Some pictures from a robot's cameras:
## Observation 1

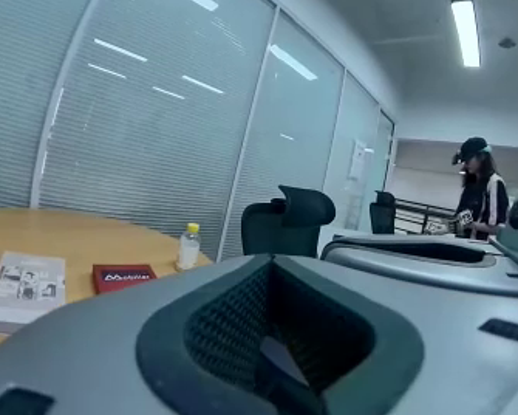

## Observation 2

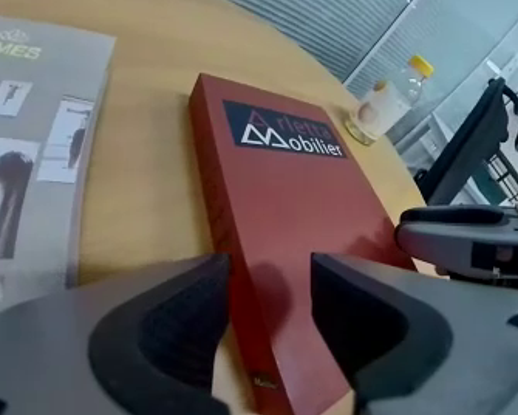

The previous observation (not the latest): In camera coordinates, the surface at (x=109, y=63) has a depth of 2.9 feet.
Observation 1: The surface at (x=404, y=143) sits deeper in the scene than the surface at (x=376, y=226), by 3.5 feet.
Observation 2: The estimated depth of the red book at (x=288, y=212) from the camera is 0.5 feet.
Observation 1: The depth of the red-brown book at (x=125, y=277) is 2.0 feet.
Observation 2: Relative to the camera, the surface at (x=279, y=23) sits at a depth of 2.1 feet.
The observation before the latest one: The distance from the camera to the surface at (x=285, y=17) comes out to 4.7 feet.
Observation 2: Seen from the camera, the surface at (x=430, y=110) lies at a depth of 4.8 feet.
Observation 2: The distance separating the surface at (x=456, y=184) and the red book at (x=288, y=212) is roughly 2.1 feet.
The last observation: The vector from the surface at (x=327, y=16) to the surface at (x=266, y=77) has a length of 2.1 feet.
